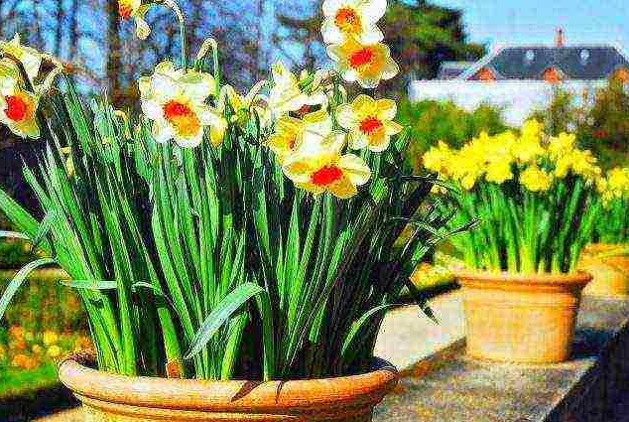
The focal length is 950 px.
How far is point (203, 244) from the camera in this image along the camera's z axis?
1.50 metres

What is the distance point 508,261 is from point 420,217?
2109mm

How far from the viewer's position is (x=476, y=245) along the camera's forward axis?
12.4ft

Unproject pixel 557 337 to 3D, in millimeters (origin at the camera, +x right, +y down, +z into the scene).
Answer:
(916, 476, 3606)

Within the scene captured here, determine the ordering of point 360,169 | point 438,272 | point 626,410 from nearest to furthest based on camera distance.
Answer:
point 360,169 < point 626,410 < point 438,272

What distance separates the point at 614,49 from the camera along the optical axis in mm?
50417

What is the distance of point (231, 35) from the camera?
2038cm

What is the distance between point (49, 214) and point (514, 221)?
2.58 m

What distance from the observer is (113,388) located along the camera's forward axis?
1492 millimetres

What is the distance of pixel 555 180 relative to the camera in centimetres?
387

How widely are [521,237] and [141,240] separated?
2.52m

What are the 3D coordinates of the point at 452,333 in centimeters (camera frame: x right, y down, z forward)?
(108, 95, 743)

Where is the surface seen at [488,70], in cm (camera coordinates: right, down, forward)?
(916, -742, 5007)

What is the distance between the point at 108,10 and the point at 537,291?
15887mm

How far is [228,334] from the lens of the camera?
1532 mm

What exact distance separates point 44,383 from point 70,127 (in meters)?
3.36

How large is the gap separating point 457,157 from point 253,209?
7.73 feet

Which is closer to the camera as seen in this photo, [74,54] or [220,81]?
[220,81]

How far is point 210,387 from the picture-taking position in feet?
4.78

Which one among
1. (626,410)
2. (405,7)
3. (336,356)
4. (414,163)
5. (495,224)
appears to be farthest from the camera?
(405,7)

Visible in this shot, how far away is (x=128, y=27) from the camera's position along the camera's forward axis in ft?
59.5

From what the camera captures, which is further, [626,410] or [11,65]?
[626,410]

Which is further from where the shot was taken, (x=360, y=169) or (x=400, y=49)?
(x=400, y=49)
